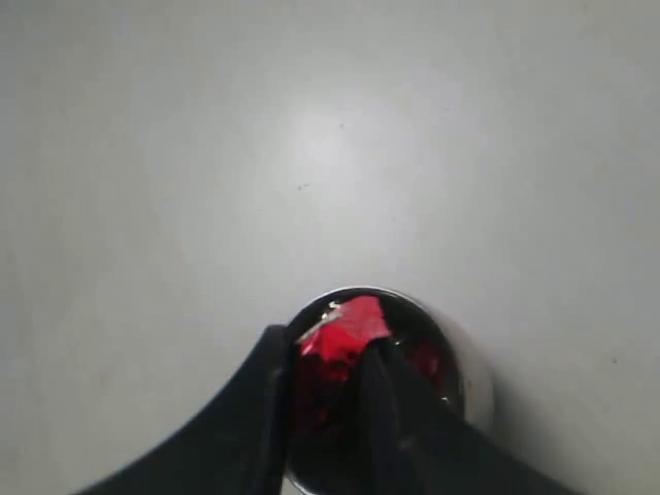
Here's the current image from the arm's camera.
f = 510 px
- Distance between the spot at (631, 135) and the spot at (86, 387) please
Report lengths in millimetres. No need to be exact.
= 313
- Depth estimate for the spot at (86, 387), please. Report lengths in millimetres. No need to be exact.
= 295
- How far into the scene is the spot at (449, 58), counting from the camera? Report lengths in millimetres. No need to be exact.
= 280
